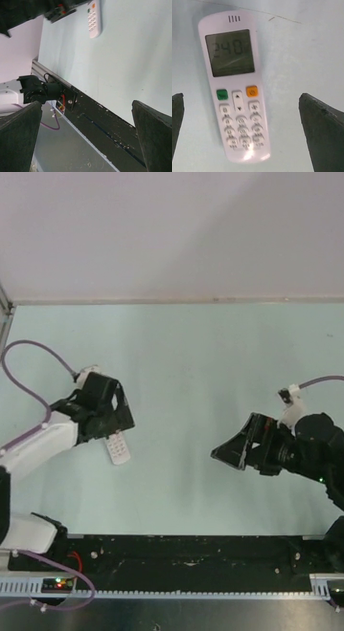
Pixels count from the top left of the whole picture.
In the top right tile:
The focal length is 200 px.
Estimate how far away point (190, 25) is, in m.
0.17
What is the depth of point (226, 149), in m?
0.19
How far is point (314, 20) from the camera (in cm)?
18.8
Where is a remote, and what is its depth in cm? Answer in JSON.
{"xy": [233, 88], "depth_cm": 17.2}
